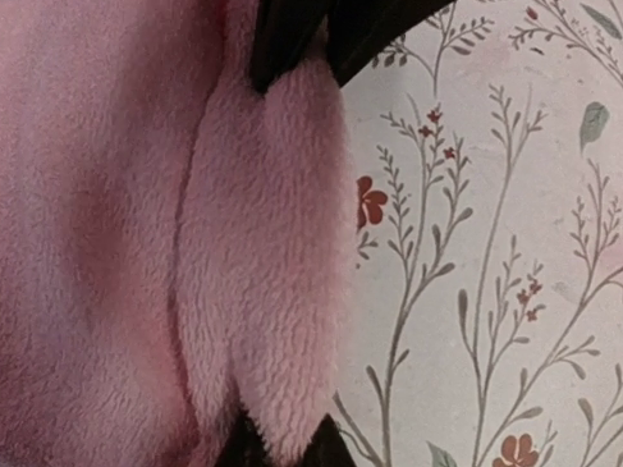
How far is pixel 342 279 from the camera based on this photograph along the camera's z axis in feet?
0.339

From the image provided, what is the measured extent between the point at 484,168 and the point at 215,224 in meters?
0.082

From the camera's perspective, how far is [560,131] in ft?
0.434

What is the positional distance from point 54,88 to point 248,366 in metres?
0.110

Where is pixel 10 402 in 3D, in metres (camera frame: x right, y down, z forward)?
(-0.085, 0.050, 0.098)

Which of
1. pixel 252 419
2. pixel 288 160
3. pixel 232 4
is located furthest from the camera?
pixel 232 4

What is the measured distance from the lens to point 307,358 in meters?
0.093

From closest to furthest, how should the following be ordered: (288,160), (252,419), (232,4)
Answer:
1. (252,419)
2. (288,160)
3. (232,4)

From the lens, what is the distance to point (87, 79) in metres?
0.123

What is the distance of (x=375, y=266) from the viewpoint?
0.389 ft

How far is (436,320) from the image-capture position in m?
0.115

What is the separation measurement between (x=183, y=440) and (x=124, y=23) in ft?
0.432

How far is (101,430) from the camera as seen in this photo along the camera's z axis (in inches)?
3.83

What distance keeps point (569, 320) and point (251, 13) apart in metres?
0.137

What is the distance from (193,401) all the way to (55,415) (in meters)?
0.042

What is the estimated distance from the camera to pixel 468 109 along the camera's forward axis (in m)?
0.132

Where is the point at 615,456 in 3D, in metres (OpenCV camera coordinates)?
(0.099, 0.073, 0.105)

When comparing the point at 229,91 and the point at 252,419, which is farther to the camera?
the point at 229,91

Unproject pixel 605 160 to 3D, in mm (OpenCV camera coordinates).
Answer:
(105, -24, 130)

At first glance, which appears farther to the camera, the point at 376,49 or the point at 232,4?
the point at 232,4

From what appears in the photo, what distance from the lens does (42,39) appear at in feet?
0.423

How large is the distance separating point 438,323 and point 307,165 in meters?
0.055
